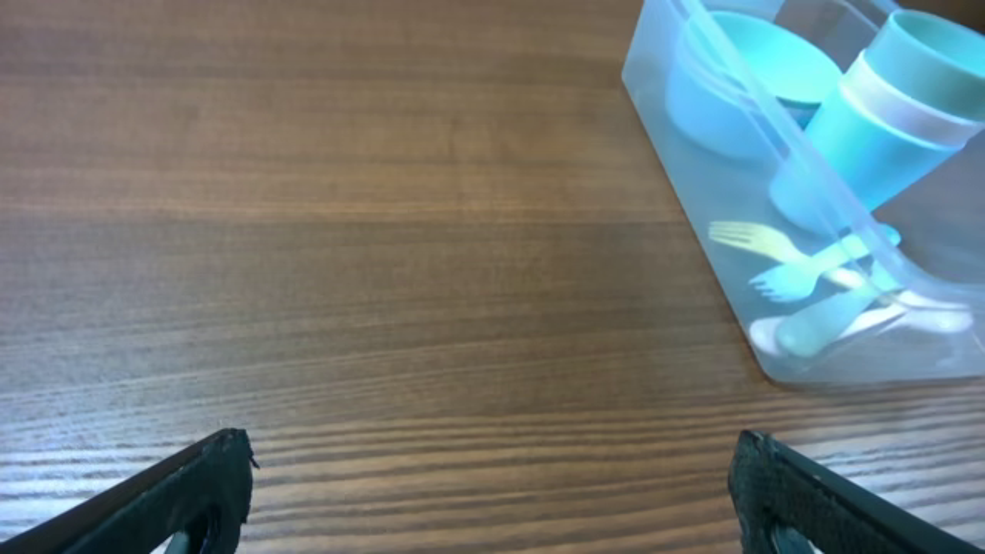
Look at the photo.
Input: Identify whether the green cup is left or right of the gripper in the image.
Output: Right.
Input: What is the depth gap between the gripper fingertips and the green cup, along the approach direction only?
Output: 20.3 centimeters.
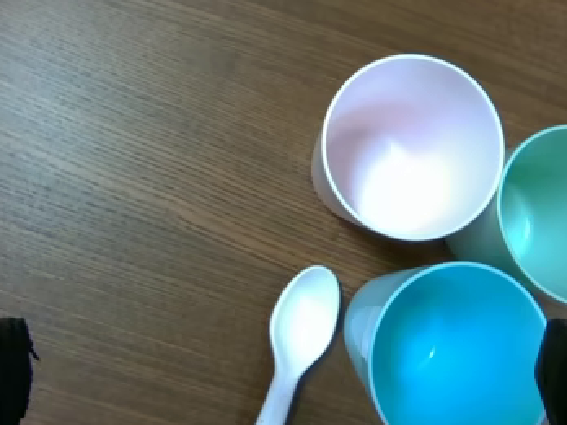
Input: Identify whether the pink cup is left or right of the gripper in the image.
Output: Right.
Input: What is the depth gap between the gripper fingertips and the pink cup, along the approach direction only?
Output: 18.9 centimeters.
